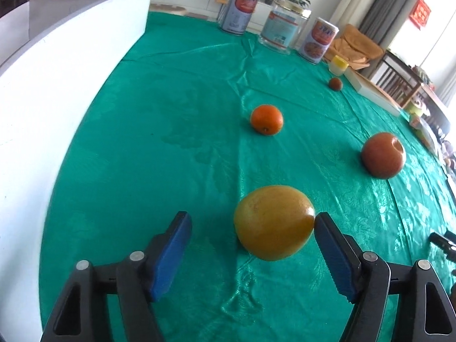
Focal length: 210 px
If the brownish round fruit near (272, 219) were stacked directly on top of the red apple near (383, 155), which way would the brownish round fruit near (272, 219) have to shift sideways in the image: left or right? right
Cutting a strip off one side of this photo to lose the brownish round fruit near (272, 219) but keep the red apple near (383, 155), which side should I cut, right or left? left
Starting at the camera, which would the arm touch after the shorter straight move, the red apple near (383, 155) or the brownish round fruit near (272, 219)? the brownish round fruit
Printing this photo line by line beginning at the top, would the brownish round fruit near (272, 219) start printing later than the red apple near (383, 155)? yes
